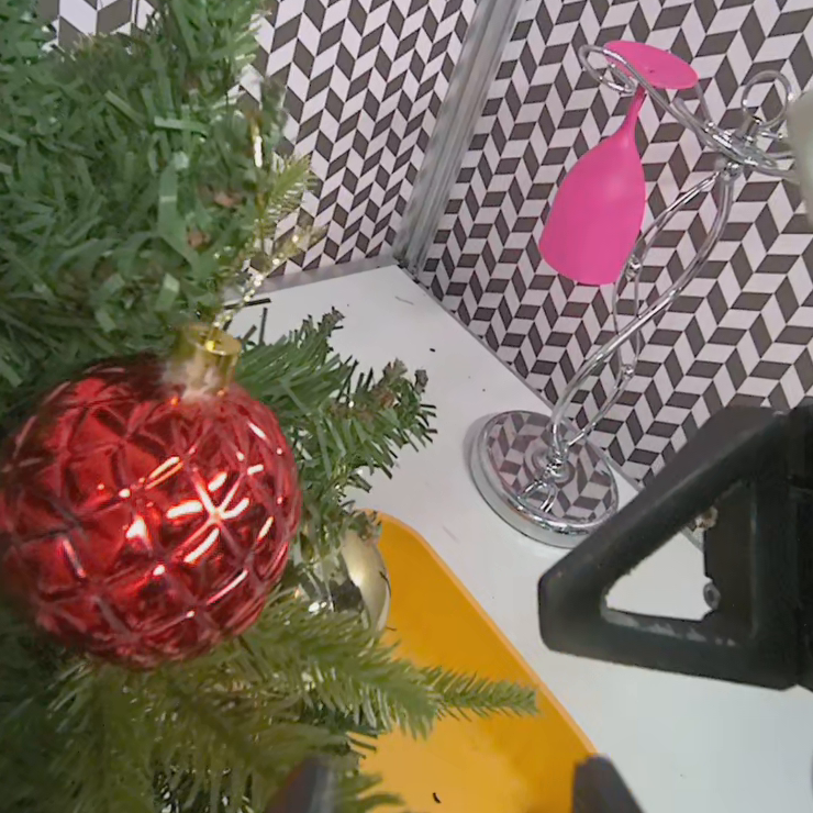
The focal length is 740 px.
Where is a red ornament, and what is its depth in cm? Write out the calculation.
Pixel: (147, 508)
Opposite edges: (79, 379), (213, 646)
Span in the image = √((213 − 79)² + (646 − 379)²) = 299 px
Physical span ≈ 5.0 cm
Depth = focal length × physical span ÷ span in the image = 740 × 5.0 ÷ 299 = 12.4 cm
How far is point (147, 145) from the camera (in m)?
0.139
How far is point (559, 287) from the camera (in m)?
0.791
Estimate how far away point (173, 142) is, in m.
0.138
